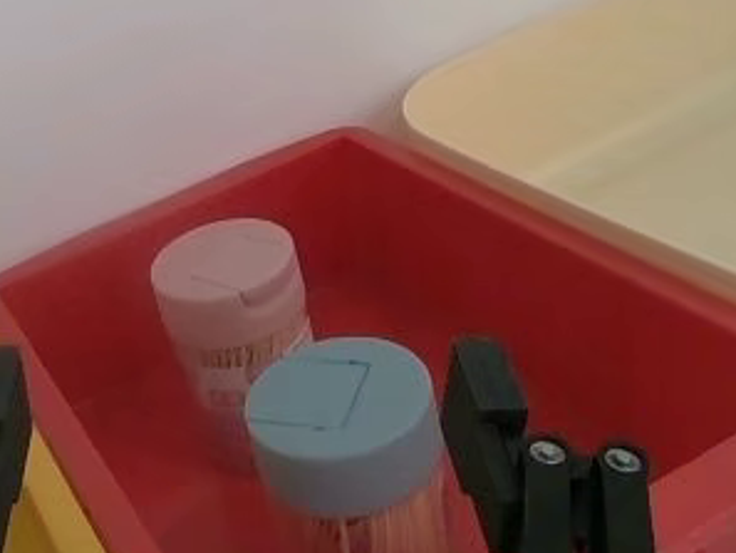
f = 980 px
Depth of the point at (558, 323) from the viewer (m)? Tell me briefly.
Seen from the camera, the point at (558, 323) lies at a depth of 0.352 metres.

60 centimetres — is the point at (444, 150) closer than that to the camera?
yep

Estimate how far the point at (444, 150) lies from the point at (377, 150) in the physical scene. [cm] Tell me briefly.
Straight-line distance, the point at (377, 150) to the point at (444, 150): 3.5 centimetres.

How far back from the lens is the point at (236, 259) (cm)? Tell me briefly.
The point at (236, 259) has a depth from the camera of 33.4 centimetres.

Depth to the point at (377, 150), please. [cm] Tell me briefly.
The point at (377, 150) is at a depth of 42.1 centimetres.

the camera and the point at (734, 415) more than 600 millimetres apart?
nope

